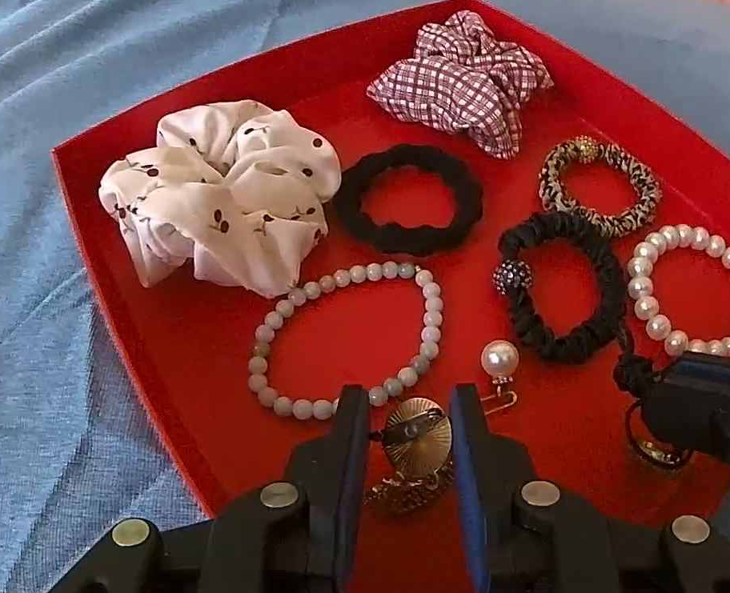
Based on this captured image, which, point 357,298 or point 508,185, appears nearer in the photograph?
point 357,298

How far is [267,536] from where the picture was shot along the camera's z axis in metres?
0.072

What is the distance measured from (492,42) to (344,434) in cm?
19.9

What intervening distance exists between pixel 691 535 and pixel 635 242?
14.8cm

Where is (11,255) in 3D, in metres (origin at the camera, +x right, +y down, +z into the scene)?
(-0.158, -0.016, 0.177)

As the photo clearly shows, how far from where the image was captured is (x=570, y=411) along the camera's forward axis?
0.143 meters

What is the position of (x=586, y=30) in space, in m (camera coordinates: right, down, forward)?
(0.160, -0.196, 0.297)

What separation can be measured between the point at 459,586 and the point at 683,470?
0.081m

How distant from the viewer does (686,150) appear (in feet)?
0.604

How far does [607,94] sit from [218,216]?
0.190 m

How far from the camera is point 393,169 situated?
19.9cm

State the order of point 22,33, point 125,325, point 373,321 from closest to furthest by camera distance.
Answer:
point 125,325
point 373,321
point 22,33

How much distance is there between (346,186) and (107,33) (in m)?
0.241

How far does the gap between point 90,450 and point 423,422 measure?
0.348 feet

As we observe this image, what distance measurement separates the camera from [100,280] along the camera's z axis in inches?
5.34

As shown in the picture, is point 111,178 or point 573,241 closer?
point 111,178

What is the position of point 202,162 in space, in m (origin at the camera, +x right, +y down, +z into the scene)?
(-0.059, -0.048, 0.167)

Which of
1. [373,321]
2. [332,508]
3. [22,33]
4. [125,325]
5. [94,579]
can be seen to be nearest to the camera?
[94,579]

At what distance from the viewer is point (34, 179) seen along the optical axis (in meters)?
0.201

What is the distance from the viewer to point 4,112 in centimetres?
21.8

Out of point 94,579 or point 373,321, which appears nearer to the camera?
point 94,579

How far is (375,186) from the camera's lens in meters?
0.194

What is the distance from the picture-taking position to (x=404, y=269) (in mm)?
168
